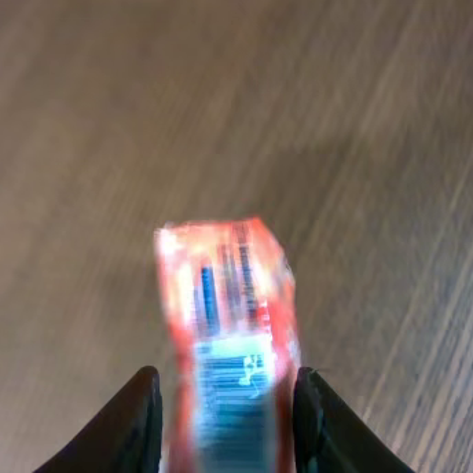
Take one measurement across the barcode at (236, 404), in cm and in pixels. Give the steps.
Physical span ~ 1.4 cm
Edges: (198, 404), (272, 404)
Span in pixels = 272 - 198 = 74 px
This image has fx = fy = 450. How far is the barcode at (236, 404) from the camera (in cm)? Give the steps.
Distance from the camera = focal length * physical span / span in pixels = 450 * 1.4 / 74 = 8.5 cm
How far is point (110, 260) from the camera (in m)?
0.17
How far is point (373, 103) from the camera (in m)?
0.16
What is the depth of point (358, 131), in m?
0.16
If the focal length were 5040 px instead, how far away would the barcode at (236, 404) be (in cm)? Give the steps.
Distance from the camera = focal length * physical span / span in pixels = 5040 * 1.4 / 74 = 95.4 cm
